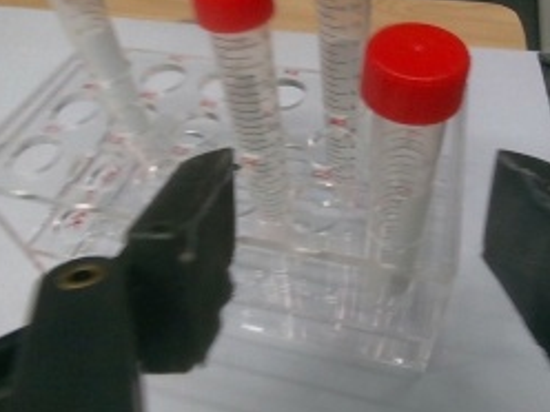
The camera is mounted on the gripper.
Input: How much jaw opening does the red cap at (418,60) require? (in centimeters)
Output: 1.9
